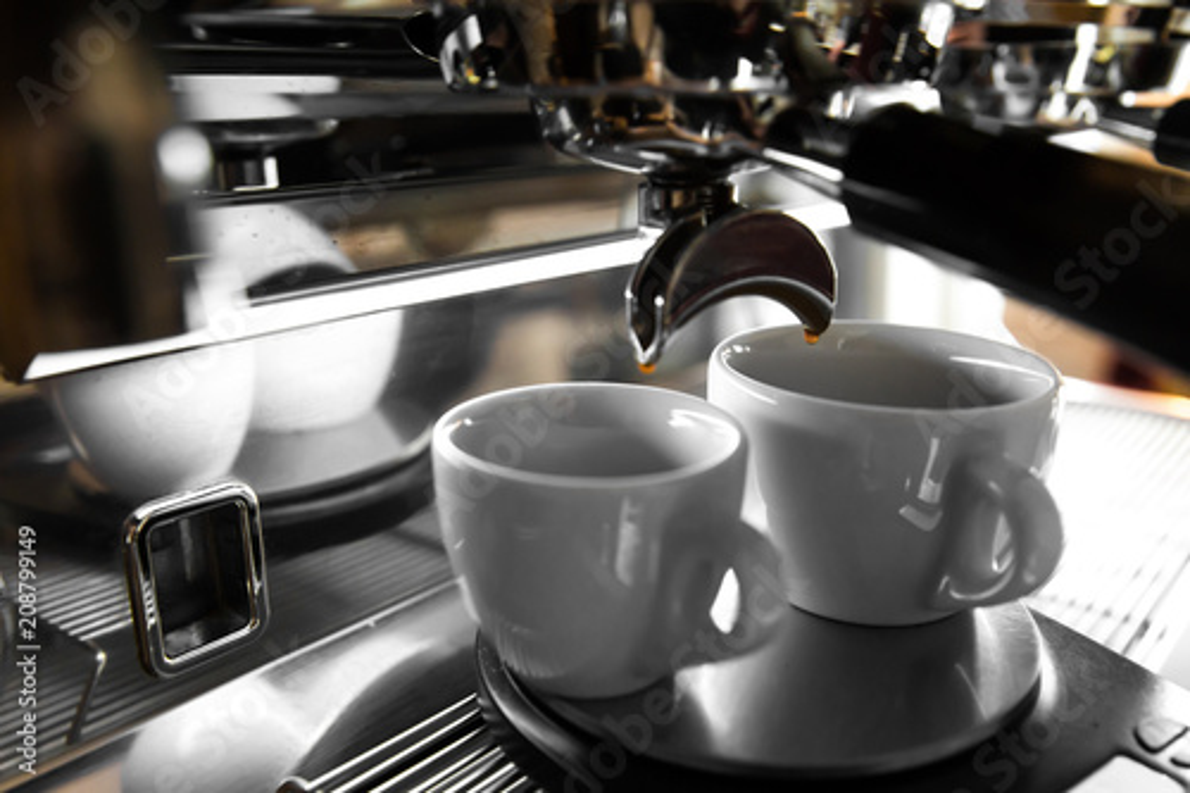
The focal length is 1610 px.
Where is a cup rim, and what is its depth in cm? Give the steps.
Location: (886, 408)
Edges: (712, 360), (1062, 379)
Span in the image = √((1062 - 712)² + (379 - 360)²) = 351 px
Actual span ≈ 9.1 cm
Depth = focal length × actual span / span in the image = 1610 × 9.1 / 351 = 41.7 cm
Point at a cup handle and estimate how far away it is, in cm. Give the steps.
Location: (979, 541)
Edges: (981, 603), (1019, 465)
Span in the image = √((1019 - 981)² + (603 - 465)²) = 143 px
Actual span ≈ 3.5 cm
Depth = focal length × actual span / span in the image = 1610 × 3.5 / 143 = 39.4 cm
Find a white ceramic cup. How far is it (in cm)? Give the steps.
Location: (898, 465)
Edges: (712, 358), (1057, 558)
Span in the image = √((1057 - 712)² + (558 - 358)²) = 399 px
Actual span ≈ 10.0 cm
Depth = focal length × actual span / span in the image = 1610 × 10.0 / 399 = 40.4 cm
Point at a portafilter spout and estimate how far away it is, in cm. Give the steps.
Location: (722, 263)
Edges: (639, 265), (831, 263)
Span in the image = √((831 - 639)² + (265 - 263)²) = 192 px
Actual span ≈ 4.2 cm
Depth = focal length × actual span / span in the image = 1610 × 4.2 / 192 = 35.2 cm
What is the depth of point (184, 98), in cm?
39.7
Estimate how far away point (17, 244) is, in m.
0.37
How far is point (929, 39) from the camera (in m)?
0.35
